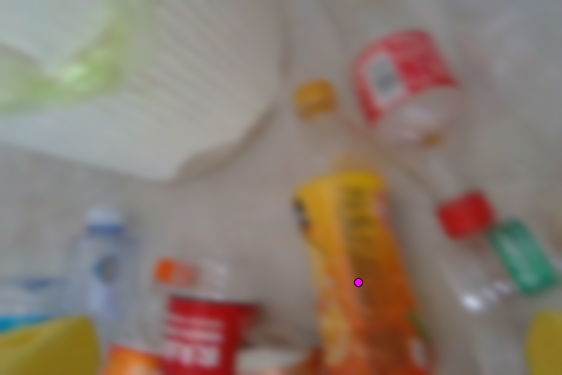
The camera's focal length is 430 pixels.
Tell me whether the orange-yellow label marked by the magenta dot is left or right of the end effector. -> Right.
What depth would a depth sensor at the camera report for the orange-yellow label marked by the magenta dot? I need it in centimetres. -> 24.0 cm.
